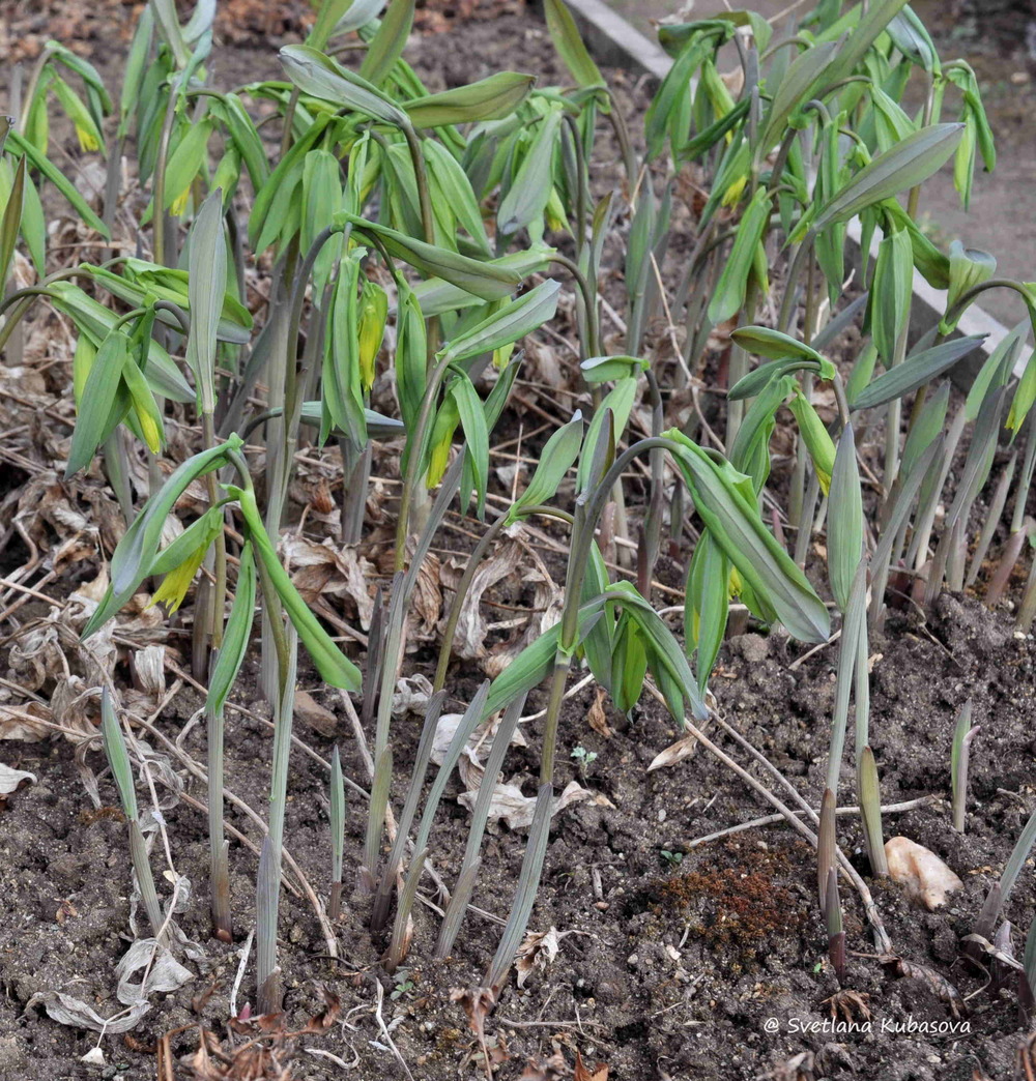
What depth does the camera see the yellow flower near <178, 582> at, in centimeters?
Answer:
Estimated at 75.1 centimeters.
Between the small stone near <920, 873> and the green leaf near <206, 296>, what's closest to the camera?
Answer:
The green leaf is closer to the camera.
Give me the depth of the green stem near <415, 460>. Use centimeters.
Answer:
84.4 centimeters, roughly.
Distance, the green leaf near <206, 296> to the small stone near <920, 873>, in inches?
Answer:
Looks like 17.3 inches.
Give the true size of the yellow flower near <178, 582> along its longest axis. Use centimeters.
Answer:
I make the yellow flower near <178, 582> about 3.4 centimeters.
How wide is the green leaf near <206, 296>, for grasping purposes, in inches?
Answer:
It measures about 0.6 inches.
